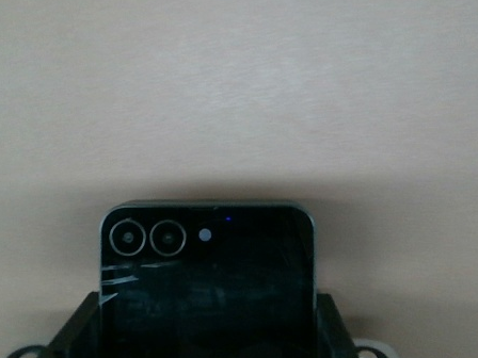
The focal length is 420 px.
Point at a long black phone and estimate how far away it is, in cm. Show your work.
Position in the image: (207, 281)
Opposite edges: (100, 302), (315, 302)
Apparent span = 315 − 100 = 215 px
Physical span ≈ 7.1 cm
Depth = focal length × physical span ÷ apparent span = 420 × 7.1 ÷ 215 = 13.9 cm
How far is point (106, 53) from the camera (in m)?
0.157
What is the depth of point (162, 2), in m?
0.155
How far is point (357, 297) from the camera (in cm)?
15.4
